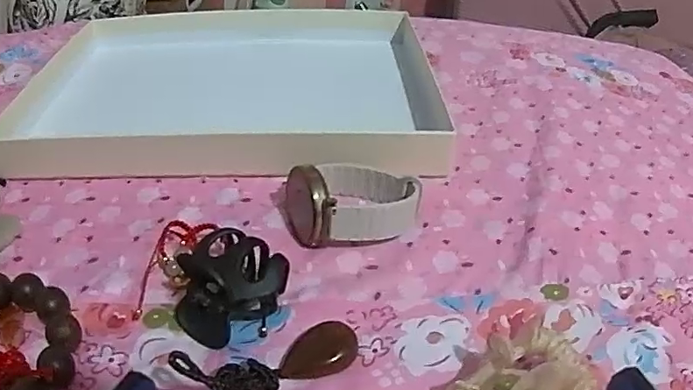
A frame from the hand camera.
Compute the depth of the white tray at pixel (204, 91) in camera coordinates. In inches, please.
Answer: That's 17.0 in.
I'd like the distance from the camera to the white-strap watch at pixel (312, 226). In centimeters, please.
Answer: Close to 28.5 cm.
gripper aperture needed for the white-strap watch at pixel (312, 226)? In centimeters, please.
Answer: Looks like 7.7 cm.
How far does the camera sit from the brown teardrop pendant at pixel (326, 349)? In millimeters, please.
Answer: Estimated at 235 mm.
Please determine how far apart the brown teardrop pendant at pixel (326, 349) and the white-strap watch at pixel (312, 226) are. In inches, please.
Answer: About 2.9 in, straight-line.
